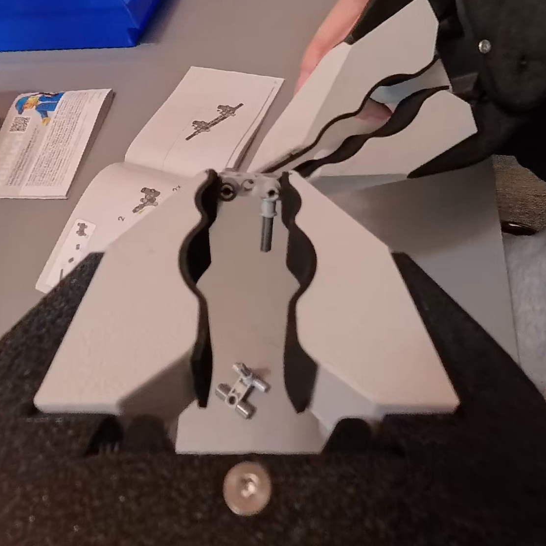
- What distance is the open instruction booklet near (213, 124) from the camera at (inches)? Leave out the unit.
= 13.3
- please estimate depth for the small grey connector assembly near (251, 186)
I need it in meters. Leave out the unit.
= 0.142
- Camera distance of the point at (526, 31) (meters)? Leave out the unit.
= 0.165
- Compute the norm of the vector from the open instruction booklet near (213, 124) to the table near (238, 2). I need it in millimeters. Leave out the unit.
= 204
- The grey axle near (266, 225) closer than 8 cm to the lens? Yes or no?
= no
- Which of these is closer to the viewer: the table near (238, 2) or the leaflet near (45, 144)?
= leaflet
